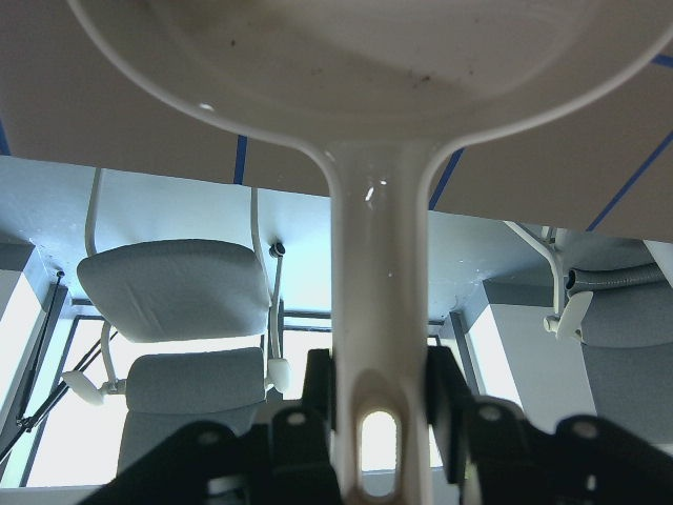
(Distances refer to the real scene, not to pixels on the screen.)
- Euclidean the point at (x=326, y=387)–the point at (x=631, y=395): 141.3 centimeters.
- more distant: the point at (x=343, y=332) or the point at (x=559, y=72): The point at (x=559, y=72).
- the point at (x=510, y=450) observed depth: 9.3 centimeters.
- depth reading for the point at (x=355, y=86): 19.3 centimeters.
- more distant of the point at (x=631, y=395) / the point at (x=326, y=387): The point at (x=631, y=395).
